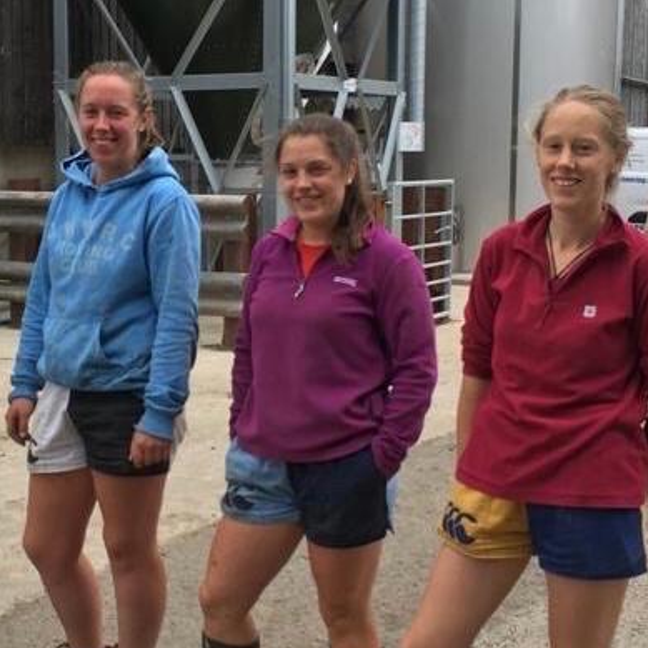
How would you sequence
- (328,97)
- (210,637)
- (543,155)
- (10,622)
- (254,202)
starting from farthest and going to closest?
1. (328,97)
2. (254,202)
3. (10,622)
4. (210,637)
5. (543,155)

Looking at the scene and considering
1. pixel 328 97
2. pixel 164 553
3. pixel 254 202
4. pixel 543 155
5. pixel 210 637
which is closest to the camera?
pixel 543 155

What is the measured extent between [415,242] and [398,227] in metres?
0.20

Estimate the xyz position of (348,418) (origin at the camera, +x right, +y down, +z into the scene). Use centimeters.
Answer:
(6, 22, 334)

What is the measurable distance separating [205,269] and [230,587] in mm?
8209

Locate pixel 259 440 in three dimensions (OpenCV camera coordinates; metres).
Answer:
(-0.15, 0.28, 3.43)

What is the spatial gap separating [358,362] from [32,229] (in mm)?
8660

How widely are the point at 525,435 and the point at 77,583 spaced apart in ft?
5.44

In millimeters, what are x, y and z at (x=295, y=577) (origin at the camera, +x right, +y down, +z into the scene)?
(-107, 968, 5512)

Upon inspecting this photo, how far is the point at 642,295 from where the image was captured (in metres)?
2.89

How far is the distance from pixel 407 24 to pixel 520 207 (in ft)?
14.4

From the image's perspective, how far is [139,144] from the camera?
3849 millimetres

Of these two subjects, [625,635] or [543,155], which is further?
[625,635]

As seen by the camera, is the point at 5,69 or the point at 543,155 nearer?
the point at 543,155

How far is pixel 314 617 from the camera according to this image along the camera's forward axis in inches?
198

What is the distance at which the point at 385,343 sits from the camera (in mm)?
3408

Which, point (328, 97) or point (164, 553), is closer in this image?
point (164, 553)

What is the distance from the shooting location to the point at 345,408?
3.35 metres

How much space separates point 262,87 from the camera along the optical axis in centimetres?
1205

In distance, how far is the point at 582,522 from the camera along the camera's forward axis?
2.88 meters

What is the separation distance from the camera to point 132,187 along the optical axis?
381 centimetres

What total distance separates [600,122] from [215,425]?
5.65 meters

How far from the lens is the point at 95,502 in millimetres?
4079
